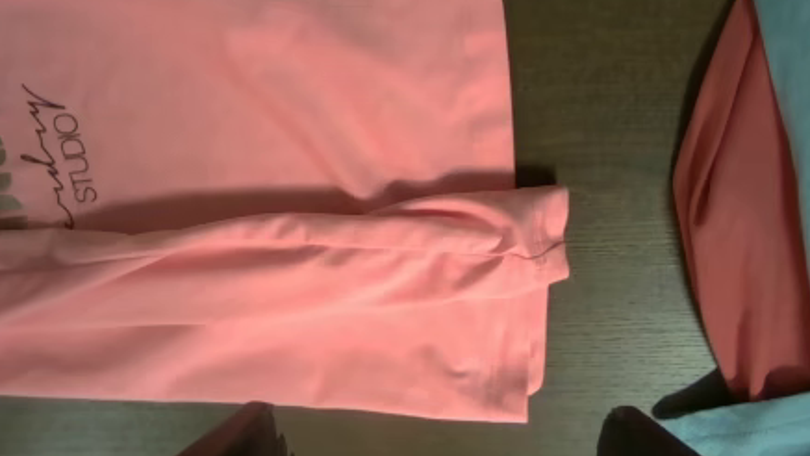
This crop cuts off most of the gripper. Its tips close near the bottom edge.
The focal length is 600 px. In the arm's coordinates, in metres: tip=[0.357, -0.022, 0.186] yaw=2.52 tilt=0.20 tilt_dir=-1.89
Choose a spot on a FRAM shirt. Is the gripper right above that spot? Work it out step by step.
FRAM shirt: pixel (177, 69)
Where the gripper would land: (465, 198)
Offset right in the image ~ -0.134 m
Offset up in the image ~ 0.057 m
Image right, in the arm's axes = (cos(yaw), sin(yaw)) = (cos(2.52), sin(2.52)) = (-0.813, 0.582)
Image up, in the arm's axes = (-sin(yaw), cos(yaw)) = (-0.582, -0.813)
Move = offset right * image right + offset up * image up = -0.134 * (-0.813, 0.582) + 0.057 * (-0.582, -0.813) = (0.076, -0.124) m
New position = tip + move = (0.357, -0.022) + (0.076, -0.124) = (0.433, -0.146) m
Distance to move = sqrt(0.076**2 + (-0.124)**2) = 0.145 m
Lined up (within 0.02 m)? 0.145 >= 0.02, so no
